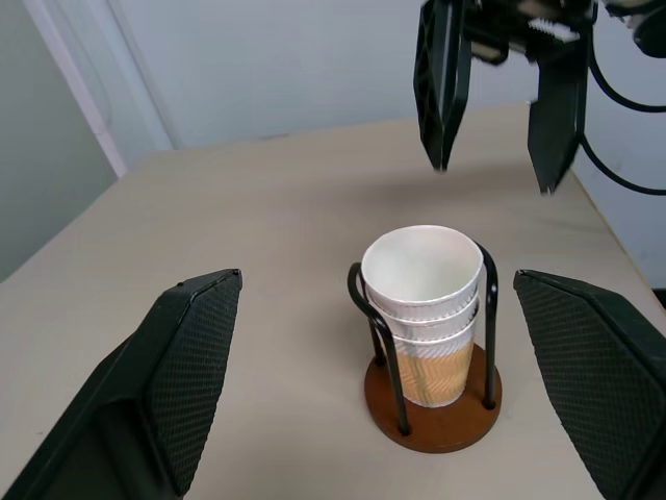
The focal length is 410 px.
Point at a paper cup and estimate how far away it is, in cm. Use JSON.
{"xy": [421, 270], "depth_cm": 28.0}
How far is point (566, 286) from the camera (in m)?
0.082
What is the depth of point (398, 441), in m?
0.287
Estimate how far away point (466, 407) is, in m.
0.290
